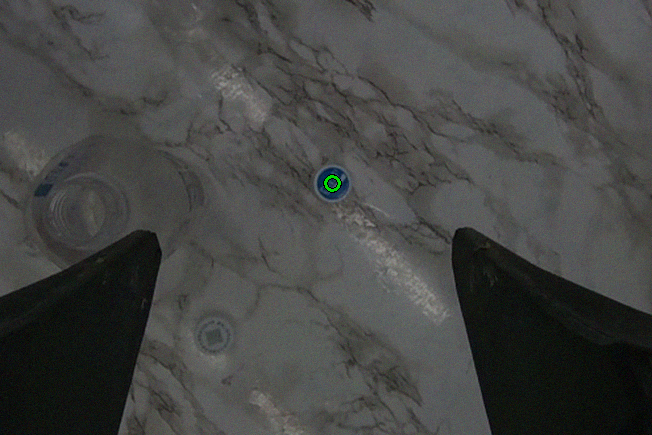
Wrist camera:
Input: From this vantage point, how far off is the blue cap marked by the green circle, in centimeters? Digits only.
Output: 40.2
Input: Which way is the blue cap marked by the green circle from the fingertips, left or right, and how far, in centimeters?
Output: 1.4 to the right
